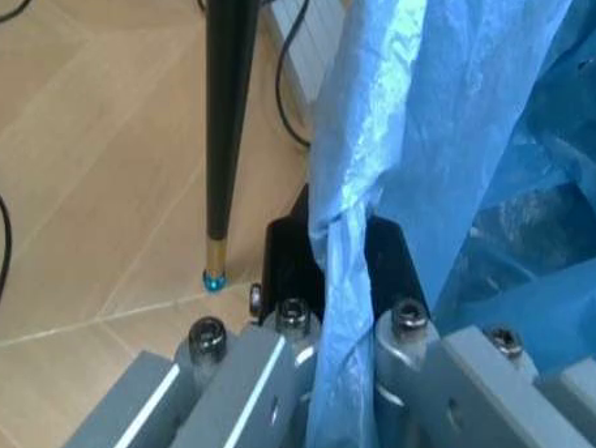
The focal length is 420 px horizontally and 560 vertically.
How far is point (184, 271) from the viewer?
60.1 cm

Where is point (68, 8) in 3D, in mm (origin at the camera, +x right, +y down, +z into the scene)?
(-409, -288, 732)

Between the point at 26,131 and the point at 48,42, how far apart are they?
139mm

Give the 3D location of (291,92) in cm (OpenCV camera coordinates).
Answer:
(-1.0, -17.1, 71.8)

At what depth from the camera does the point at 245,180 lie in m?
0.659

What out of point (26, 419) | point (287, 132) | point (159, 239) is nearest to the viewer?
point (26, 419)

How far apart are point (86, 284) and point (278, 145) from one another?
0.324 metres

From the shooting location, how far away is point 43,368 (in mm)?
537

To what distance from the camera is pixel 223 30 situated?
1.053ft

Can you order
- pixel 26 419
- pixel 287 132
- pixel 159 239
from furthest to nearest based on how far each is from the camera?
pixel 287 132 → pixel 159 239 → pixel 26 419

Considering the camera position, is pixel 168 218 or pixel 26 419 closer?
pixel 26 419

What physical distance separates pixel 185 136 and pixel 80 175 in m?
0.164

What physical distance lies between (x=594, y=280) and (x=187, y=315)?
506 millimetres

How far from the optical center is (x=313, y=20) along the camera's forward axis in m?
0.734

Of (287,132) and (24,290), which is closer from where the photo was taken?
(24,290)

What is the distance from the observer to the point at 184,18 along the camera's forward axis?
2.479ft

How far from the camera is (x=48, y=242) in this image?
589 mm

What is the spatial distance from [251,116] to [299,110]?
8.2cm

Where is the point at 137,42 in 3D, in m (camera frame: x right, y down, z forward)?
(-0.281, -0.240, 0.726)

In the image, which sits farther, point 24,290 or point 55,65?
point 55,65

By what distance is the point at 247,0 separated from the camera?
309 mm

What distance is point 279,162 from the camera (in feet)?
2.217

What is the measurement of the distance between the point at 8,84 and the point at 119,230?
28.0 centimetres
